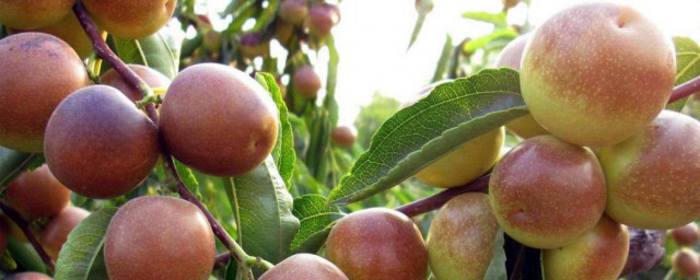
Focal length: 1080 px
### Width of the ripening jujube at x=218, y=120 greater than 1 cm? (yes/no)
Yes

### Does the width of the jujube fruit at x=547, y=191 exceed 6 cm? (yes/no)
No

### In three-dimensional space, how far apart are the thin stem at x=444, y=197 and the ripening jujube at x=218, y=120 (cm)? Leave out the unit.
7.5

### the thin stem at x=444, y=197, width
Measure in cm. Leave out the unit.
0.3

### Whats the length of the shaded leaf at x=431, y=131
Measure in cm. Leave out the unit.
5.9

